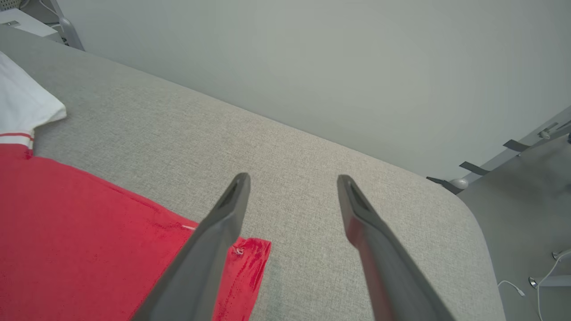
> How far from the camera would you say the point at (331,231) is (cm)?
24.9 cm
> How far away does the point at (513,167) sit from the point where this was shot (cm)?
109.7 cm
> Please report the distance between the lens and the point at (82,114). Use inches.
10.6 in
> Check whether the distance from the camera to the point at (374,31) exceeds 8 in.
yes
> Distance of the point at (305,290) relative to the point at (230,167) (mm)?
157 mm
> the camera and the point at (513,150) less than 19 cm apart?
no
